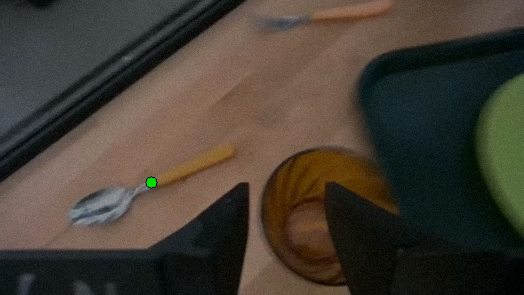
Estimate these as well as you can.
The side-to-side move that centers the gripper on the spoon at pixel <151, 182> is 5.8 in to the left.
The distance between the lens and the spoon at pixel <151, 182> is 12.7 in.
